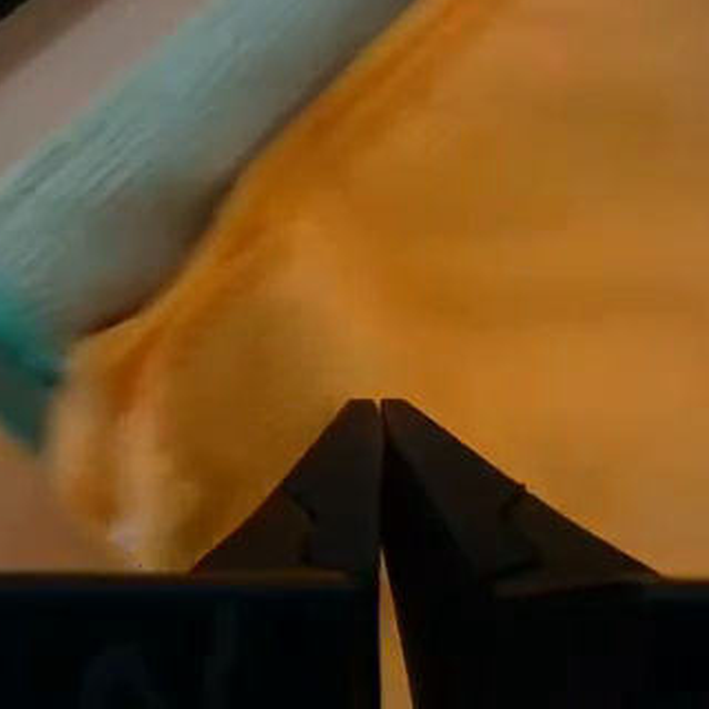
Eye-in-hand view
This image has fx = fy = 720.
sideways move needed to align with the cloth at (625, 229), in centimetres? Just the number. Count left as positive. -6.4
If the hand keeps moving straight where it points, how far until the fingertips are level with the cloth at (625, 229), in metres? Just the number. 0.078
